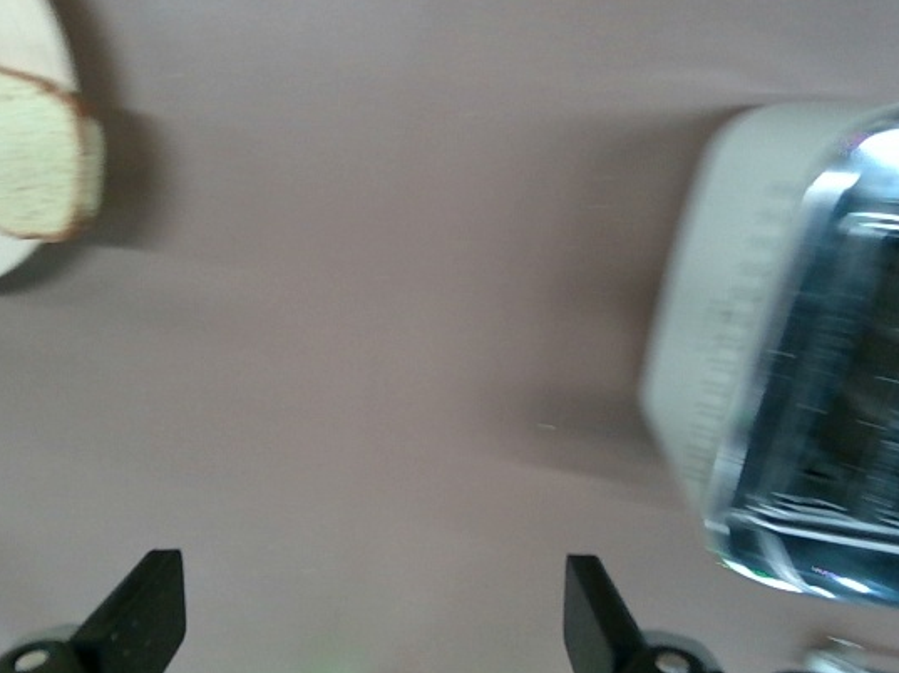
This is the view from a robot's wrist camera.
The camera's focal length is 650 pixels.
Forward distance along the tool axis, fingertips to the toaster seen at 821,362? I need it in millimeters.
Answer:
135 mm
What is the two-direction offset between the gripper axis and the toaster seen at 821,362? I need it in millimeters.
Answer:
Right 196 mm; up 30 mm
